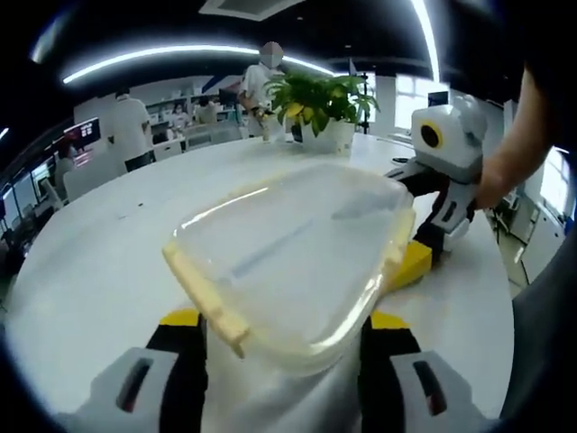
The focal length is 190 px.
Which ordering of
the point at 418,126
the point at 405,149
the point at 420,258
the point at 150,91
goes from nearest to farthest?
the point at 420,258 < the point at 418,126 < the point at 405,149 < the point at 150,91

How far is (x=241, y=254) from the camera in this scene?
0.15 metres

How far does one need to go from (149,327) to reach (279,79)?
0.69m

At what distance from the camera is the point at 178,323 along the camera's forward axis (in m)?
0.08

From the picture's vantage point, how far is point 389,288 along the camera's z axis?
12.5cm

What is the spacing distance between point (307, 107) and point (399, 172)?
1.393ft

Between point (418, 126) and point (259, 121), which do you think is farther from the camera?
point (259, 121)

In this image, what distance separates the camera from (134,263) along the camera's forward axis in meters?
0.17

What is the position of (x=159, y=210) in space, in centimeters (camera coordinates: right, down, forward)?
(-22.1, -2.1, 27.8)

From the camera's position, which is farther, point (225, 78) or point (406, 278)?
point (225, 78)

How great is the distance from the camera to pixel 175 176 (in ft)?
1.48

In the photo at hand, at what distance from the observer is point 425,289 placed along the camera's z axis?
13.4 cm

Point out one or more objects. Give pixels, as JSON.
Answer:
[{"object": "round white desk", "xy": [99, 244]}]

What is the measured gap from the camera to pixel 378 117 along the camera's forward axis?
447.1cm

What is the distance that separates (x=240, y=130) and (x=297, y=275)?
2823 millimetres

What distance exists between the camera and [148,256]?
17.8 cm

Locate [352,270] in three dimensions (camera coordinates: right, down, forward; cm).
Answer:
(5.0, 3.5, 13.2)

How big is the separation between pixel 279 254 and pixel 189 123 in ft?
14.85
